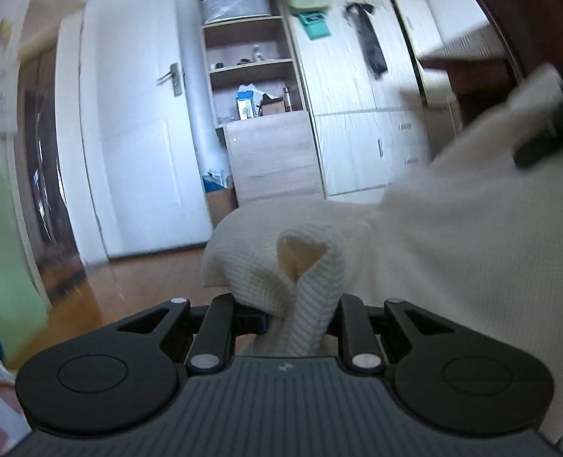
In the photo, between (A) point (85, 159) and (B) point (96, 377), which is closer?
(B) point (96, 377)

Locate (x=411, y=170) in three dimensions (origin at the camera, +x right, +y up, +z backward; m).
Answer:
(0.764, 0.341, -1.461)

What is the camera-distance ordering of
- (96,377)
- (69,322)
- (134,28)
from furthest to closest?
1. (134,28)
2. (69,322)
3. (96,377)

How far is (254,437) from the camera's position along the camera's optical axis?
0.141 feet

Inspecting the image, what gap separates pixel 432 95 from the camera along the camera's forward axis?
140.8 centimetres

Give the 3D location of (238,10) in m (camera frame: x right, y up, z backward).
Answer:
(-0.241, 1.217, -1.161)

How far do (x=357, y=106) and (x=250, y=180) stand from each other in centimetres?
70.5

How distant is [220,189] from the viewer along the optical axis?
1.43 m

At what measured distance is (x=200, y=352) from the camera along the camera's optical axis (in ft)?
0.22

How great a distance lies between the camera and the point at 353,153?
4.584 ft

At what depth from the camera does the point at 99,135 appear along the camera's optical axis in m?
1.35

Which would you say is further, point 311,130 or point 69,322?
point 311,130

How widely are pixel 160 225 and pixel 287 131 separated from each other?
863 mm

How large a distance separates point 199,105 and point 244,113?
10.58 inches

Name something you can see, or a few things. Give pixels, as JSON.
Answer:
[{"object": "cream waffle-knit garment", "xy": [447, 248]}]

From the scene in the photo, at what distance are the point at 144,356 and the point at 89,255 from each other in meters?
1.90

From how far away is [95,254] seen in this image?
148.9 cm

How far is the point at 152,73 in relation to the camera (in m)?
1.25
